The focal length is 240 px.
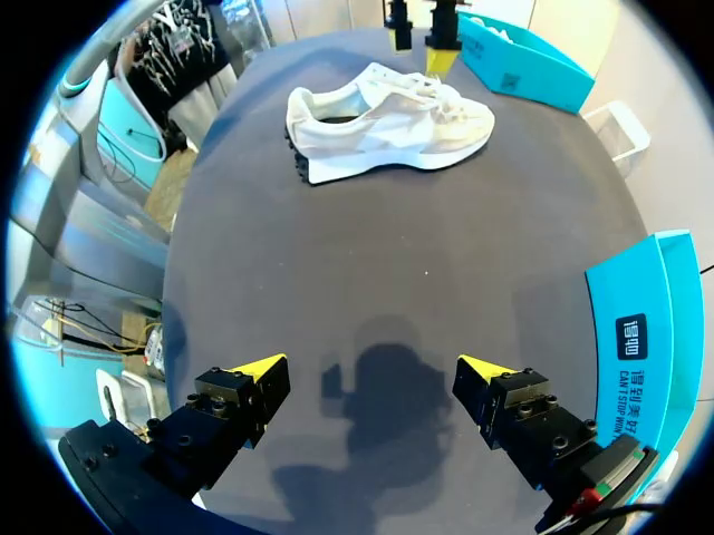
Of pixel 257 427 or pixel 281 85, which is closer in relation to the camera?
pixel 257 427

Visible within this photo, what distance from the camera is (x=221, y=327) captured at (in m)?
0.25

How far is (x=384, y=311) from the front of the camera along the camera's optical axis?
0.798 ft

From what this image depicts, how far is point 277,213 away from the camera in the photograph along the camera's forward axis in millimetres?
285

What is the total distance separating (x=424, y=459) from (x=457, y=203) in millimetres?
308

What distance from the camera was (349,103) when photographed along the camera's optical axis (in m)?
0.24

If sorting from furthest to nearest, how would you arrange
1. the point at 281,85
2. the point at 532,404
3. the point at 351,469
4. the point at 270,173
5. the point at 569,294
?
the point at 281,85 > the point at 270,173 > the point at 569,294 > the point at 351,469 > the point at 532,404

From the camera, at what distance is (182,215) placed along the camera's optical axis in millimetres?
305

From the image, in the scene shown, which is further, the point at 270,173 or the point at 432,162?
the point at 270,173

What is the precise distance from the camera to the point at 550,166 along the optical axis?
0.931 feet

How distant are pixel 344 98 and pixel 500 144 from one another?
251mm

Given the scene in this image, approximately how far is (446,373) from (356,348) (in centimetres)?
9.9

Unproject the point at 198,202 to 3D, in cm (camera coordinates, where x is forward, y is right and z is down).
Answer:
(30.9, -30.2, -12.4)

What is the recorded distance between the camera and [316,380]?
22.8 centimetres

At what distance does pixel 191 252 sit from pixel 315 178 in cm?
22.5

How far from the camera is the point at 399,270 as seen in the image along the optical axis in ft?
0.83

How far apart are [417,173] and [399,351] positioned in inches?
8.77

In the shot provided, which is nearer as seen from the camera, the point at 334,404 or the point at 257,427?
the point at 257,427

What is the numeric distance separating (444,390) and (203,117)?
1.42 m

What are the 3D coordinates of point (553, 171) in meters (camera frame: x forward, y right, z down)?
(0.281, 0.306, -0.175)

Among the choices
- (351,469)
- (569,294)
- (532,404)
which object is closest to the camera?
(532,404)

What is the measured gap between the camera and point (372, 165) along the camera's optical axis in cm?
27.4

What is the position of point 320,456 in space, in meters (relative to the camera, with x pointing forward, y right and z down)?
(0.202, -0.059, 0.206)
